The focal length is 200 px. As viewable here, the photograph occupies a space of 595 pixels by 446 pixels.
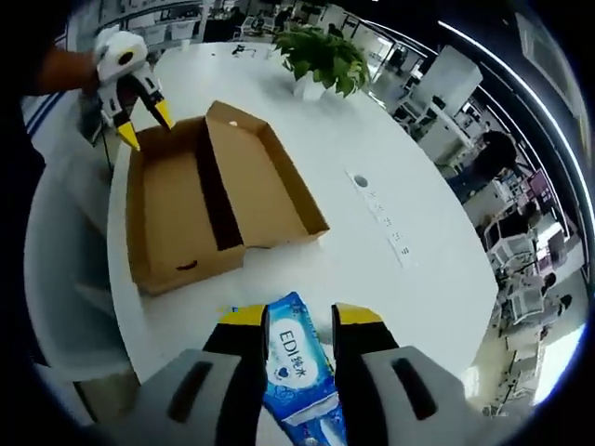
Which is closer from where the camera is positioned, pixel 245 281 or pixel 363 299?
pixel 245 281

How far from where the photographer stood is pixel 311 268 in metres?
0.335

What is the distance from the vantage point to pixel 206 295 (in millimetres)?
261

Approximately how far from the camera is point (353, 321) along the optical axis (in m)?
0.088

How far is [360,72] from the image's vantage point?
1.751 ft

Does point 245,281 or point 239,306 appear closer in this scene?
point 239,306

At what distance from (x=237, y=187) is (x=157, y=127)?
0.229 meters

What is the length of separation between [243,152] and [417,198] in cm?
54.1

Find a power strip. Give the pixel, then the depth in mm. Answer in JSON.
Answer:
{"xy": [383, 223], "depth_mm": 444}

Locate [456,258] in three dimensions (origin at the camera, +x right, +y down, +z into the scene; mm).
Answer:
(518, 128, 479)

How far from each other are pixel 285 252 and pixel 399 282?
0.257 m

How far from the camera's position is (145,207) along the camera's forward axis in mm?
288

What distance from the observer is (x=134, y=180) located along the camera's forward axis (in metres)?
0.242

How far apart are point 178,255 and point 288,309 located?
19.5 cm

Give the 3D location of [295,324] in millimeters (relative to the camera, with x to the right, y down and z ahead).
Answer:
(-4, 145, 243)

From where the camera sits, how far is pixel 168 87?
507mm

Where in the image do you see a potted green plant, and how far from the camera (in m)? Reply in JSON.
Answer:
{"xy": [321, 57], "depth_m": 0.480}

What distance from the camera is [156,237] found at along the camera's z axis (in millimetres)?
273

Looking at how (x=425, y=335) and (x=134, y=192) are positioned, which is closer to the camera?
(x=134, y=192)
